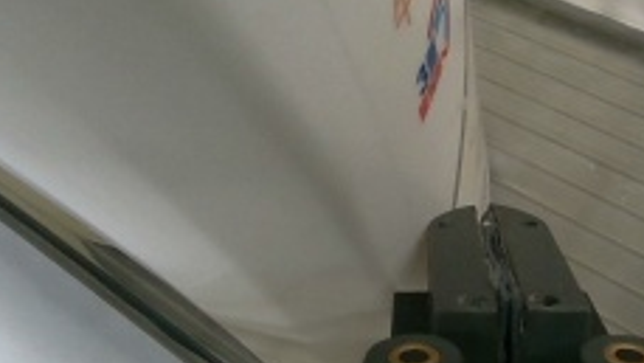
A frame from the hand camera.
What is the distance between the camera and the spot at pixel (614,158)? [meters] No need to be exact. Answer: 0.16
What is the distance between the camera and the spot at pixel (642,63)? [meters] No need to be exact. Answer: 0.18
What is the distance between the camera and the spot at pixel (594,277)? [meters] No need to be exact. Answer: 0.15
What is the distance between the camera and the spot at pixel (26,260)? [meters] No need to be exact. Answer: 0.20
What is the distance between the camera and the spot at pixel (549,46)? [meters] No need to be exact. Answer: 0.19
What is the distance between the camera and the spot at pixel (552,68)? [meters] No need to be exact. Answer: 0.18
